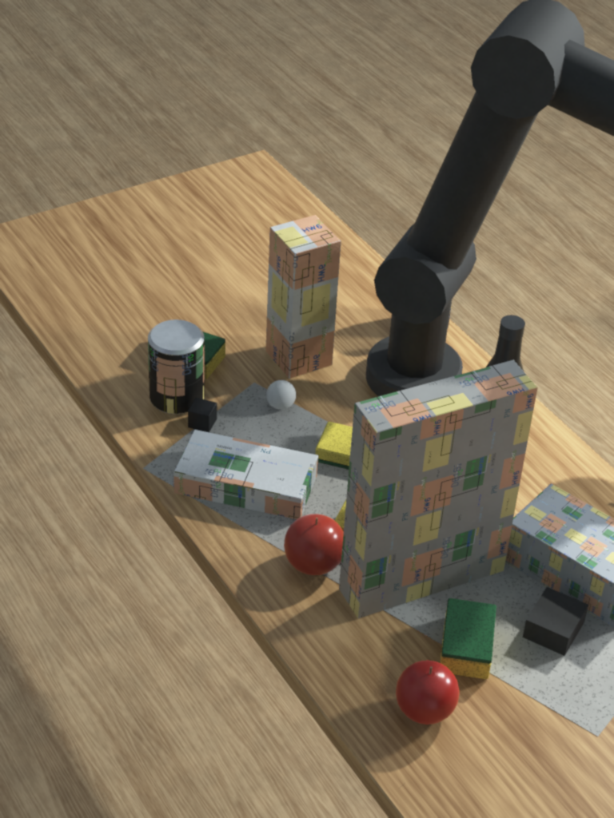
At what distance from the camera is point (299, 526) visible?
1801mm

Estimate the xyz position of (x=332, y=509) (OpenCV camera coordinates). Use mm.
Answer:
(33, 127, 1916)

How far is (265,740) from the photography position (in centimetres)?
255.1

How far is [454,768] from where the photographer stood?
1625 mm

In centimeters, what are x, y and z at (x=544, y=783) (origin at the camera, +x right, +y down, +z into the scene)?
(25.3, 39.9, 161.6)

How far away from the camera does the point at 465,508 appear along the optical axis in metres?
1.737

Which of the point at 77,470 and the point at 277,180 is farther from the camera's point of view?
the point at 77,470

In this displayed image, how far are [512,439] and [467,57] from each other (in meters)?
2.942

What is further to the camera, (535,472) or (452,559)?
(535,472)

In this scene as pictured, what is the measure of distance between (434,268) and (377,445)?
15.76 inches

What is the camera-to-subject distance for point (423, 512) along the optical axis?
1.707 m

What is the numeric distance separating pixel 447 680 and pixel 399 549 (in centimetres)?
16.7

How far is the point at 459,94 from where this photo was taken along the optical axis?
4.262 meters

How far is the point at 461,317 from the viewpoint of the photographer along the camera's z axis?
3.472 m

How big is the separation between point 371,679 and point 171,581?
3.771 ft

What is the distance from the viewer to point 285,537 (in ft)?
5.944

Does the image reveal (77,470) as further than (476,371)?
Yes
